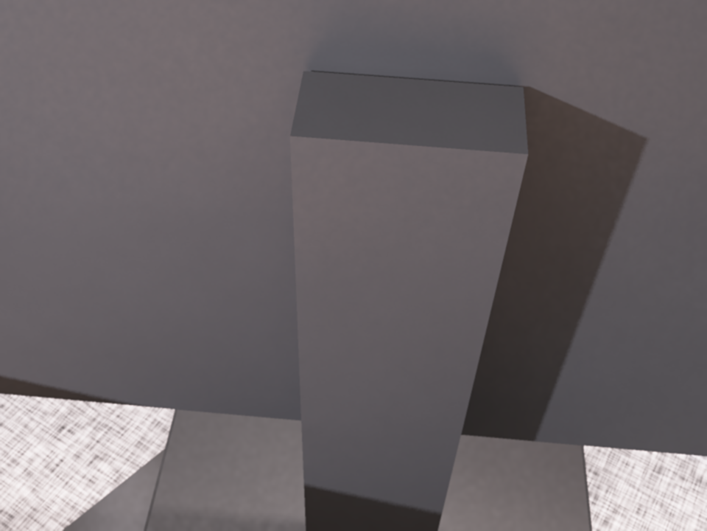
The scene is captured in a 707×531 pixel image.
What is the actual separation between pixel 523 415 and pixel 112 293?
160 mm

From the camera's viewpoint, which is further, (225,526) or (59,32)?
(225,526)

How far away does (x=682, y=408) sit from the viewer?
31.6 centimetres

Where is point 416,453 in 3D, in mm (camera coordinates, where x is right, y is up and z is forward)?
(22, -67, 304)

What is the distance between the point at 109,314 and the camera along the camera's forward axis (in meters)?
0.30

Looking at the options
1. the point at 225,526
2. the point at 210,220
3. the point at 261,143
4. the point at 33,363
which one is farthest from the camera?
the point at 225,526

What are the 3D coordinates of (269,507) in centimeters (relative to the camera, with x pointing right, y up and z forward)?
(-4.2, -12.0, 42.4)

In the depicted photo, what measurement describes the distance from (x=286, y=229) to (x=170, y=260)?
0.141 feet

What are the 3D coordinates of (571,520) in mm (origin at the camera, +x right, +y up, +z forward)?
(108, -126, 424)

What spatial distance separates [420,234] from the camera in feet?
0.72

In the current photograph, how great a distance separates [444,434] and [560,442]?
0.237ft

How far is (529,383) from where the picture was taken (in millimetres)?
312

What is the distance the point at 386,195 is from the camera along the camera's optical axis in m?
0.21

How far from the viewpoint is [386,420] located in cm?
28.9

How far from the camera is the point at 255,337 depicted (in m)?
0.30

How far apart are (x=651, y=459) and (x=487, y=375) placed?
0.20 m

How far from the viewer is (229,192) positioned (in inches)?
9.88

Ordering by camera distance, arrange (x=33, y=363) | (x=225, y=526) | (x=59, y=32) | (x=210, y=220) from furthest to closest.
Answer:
(x=225, y=526) > (x=33, y=363) > (x=210, y=220) > (x=59, y=32)

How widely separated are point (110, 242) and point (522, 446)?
26.4 cm

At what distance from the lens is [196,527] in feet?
1.37

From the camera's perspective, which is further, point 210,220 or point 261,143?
point 210,220

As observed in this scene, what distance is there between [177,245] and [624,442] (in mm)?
192
